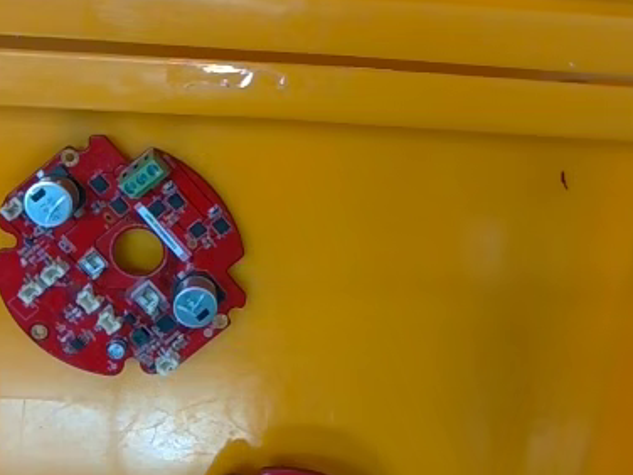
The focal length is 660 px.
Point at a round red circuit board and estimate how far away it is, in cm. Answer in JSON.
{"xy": [71, 292], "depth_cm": 25.2}
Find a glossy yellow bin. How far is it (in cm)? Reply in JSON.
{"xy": [484, 154], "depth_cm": 25.1}
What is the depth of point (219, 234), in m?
0.26
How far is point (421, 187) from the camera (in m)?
0.26
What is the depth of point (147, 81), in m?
0.17
